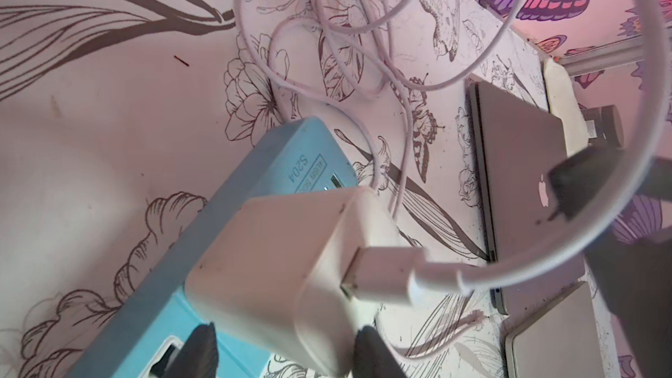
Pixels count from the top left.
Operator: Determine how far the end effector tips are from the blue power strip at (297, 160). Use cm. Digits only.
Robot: 8.6
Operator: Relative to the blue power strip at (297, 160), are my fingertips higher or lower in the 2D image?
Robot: lower
